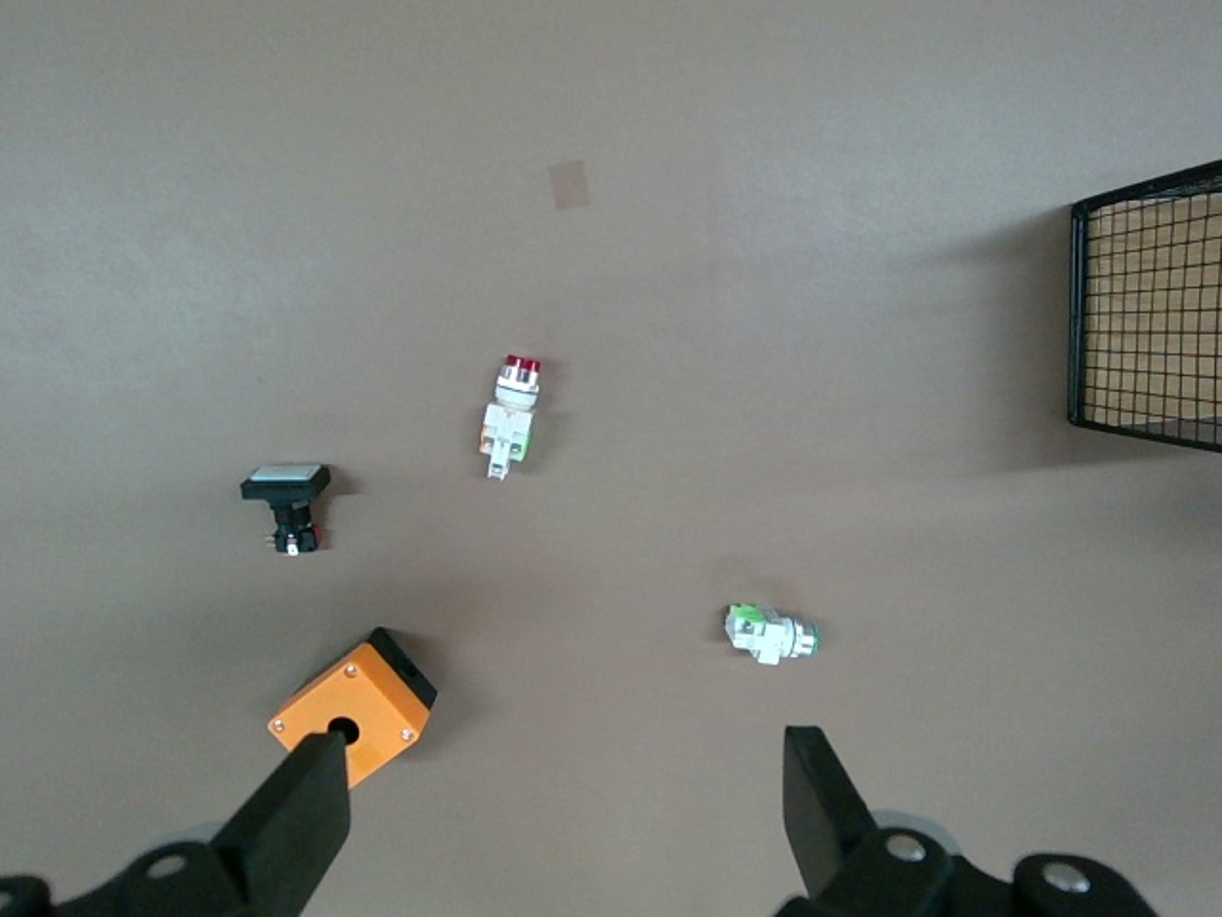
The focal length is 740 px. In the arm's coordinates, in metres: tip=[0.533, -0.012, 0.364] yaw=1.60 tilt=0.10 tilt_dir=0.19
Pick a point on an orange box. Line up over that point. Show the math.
Orange box: at (375, 698)
Spot straight below the gripper: (593, 457)
Offset right in the picture ~ -0.149 m
Offset up in the picture ~ -0.150 m
Picture right, in the arm's axes = (cos(yaw), sin(yaw)) = (cos(1.60), sin(1.60)) = (-0.029, 1.000)
Picture up, in the arm's axes = (-sin(yaw), cos(yaw)) = (-1.000, -0.029)
Move = offset right * picture right + offset up * picture up = -0.149 * (-0.029, 1.000) + (-0.150) * (-1.000, -0.029) = (0.154, -0.145) m
Target = tip + move = (0.533, -0.012) + (0.154, -0.145) = (0.687, -0.157) m
Length of the move = sqrt(0.154**2 + (-0.145)**2) = 0.212 m
Lined up already (within 0.02 m)? 0.212 >= 0.02, so no
